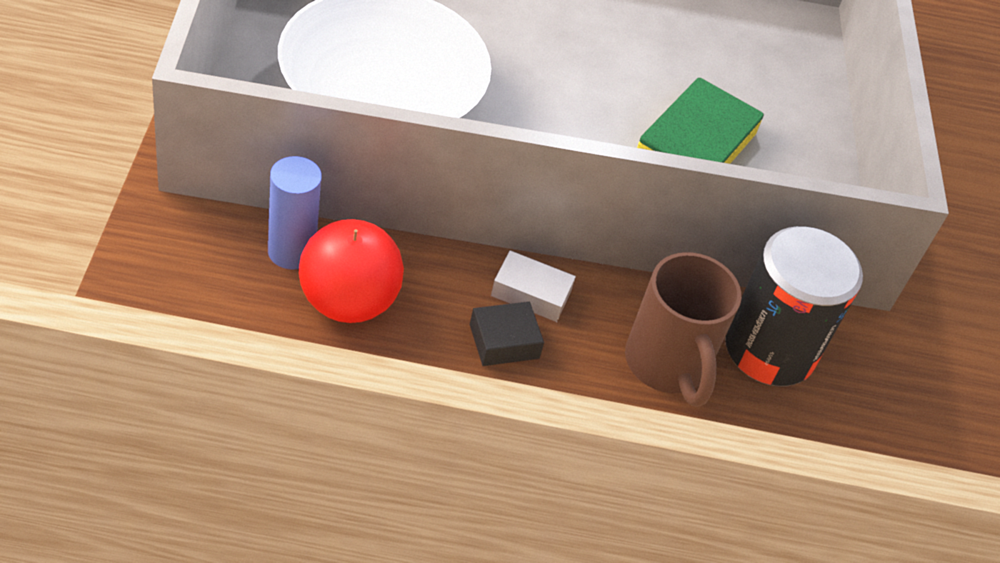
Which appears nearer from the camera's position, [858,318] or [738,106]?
[858,318]

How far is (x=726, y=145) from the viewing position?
3.848 feet

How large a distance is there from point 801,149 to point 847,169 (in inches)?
1.73

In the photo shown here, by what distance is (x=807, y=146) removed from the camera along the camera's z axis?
1226 millimetres

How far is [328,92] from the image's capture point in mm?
1169

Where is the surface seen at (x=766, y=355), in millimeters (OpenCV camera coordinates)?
(200, 56, 1023)

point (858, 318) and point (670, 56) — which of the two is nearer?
point (858, 318)

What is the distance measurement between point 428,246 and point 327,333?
0.12 meters

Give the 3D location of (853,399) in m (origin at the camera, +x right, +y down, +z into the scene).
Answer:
(0.274, 0.091, 1.055)

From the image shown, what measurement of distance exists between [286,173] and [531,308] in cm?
20.9

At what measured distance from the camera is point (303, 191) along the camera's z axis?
98.7cm

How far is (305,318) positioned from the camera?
40.30 inches

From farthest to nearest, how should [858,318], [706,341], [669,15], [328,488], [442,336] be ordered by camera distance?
[669,15] > [858,318] > [442,336] > [706,341] > [328,488]

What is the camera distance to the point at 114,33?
228.2 centimetres

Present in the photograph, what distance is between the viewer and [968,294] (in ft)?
3.76

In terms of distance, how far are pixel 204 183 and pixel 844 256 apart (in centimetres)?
49.3

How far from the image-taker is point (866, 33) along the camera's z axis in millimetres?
1261

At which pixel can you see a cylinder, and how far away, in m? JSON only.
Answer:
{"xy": [293, 209], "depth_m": 0.998}
